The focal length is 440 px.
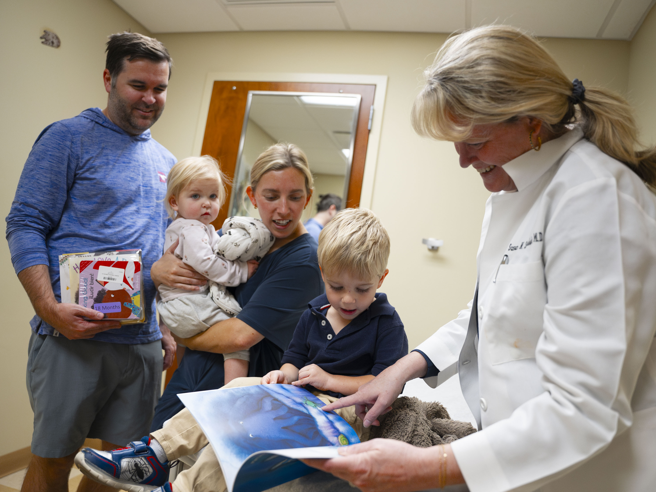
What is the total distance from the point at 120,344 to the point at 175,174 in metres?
0.70

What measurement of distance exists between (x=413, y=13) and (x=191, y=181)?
199 centimetres

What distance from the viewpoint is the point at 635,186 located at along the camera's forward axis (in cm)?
72

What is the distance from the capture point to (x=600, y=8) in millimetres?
2546

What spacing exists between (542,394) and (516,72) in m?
0.56

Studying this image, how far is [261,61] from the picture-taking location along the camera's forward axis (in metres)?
3.38

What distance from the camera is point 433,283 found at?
2.96 meters

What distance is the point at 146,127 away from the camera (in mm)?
1913

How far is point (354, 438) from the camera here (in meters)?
0.90

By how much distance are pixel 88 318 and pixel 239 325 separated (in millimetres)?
580

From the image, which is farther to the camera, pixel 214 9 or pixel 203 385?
pixel 214 9

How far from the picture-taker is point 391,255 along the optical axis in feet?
9.89

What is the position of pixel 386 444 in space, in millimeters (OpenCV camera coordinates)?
(95, 323, 719)

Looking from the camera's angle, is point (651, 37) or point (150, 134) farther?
point (651, 37)

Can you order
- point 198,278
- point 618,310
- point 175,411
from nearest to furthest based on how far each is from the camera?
point 618,310 → point 175,411 → point 198,278

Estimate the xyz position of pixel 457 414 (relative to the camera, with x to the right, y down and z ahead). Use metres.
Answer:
(0.45, 0.59, 1.54)

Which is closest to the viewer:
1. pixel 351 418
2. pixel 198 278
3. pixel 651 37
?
pixel 351 418

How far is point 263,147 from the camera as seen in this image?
10.8ft

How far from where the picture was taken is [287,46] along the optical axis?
3.34 meters

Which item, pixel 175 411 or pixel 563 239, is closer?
pixel 563 239

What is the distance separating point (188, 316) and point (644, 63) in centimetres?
285

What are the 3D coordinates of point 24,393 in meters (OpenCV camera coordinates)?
(-1.84, 0.89, 2.72)

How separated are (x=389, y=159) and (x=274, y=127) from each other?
2.90 ft
